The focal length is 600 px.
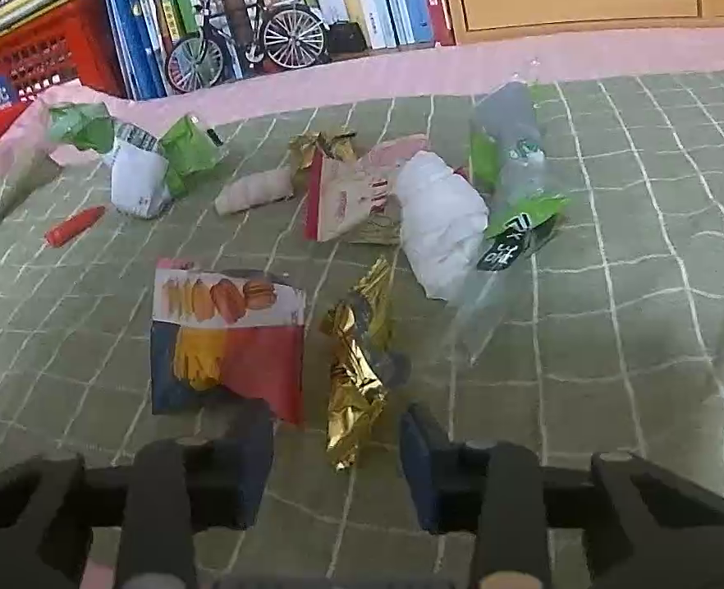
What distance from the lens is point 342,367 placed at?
186mm

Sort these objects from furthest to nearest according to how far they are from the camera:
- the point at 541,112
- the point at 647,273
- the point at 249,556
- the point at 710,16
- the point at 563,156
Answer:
the point at 710,16
the point at 541,112
the point at 563,156
the point at 647,273
the point at 249,556

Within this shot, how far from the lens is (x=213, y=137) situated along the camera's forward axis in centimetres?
36.4

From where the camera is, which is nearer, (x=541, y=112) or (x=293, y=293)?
(x=293, y=293)

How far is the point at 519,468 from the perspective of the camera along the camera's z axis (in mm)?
87

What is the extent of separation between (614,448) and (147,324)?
200 millimetres

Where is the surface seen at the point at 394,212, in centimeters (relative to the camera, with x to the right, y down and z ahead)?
(1.4, -3.4, 25.4)

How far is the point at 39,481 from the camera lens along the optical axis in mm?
77

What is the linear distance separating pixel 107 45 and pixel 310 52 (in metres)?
0.23

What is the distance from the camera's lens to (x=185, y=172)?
35.6 cm

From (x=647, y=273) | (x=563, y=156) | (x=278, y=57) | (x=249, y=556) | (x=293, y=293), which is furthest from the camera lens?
(x=278, y=57)

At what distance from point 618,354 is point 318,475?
106 mm

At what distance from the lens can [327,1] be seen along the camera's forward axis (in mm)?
575

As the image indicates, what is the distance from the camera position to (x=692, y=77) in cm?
36.3

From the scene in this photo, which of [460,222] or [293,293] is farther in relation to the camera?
[460,222]

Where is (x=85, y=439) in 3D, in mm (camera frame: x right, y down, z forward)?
(-104, 56, 212)

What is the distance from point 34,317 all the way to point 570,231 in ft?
0.88

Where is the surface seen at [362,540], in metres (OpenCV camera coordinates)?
(0.001, 0.069, 0.162)

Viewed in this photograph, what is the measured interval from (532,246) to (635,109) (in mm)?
158

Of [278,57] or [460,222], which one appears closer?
[460,222]

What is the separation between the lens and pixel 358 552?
159mm

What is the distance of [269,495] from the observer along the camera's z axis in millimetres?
179

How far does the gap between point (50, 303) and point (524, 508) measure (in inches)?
11.57
